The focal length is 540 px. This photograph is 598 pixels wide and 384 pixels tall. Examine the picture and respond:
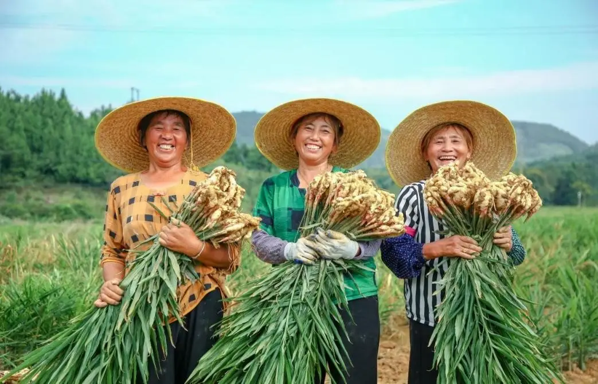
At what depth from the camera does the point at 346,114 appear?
8.87 ft

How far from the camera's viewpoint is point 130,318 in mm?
2238

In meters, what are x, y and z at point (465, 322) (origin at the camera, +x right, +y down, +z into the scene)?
(0.71, 0.56, 2.32)

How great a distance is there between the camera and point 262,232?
2492mm

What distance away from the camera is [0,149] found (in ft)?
50.5

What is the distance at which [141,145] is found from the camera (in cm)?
277

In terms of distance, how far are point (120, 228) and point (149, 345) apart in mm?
599

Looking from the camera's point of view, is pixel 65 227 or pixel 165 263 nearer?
pixel 165 263

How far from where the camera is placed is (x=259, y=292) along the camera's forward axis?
236 centimetres

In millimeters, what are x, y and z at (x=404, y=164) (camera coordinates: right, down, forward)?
(578, -152, 2969)

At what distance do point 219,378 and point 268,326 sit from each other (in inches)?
13.0

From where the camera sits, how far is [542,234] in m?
8.14

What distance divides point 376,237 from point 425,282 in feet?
1.29

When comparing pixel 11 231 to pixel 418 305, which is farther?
pixel 11 231

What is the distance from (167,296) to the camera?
7.50ft

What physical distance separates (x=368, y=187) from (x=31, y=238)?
5.70 meters

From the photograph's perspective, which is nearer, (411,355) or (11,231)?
(411,355)

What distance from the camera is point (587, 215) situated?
10.9 metres

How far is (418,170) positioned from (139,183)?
1476mm

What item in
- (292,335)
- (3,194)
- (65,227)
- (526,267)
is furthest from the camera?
(3,194)

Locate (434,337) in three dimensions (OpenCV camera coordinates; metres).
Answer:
(0.58, 0.62, 2.33)

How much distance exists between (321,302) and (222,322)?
1.56 ft

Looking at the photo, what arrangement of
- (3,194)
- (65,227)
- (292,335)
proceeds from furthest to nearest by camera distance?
(3,194)
(65,227)
(292,335)
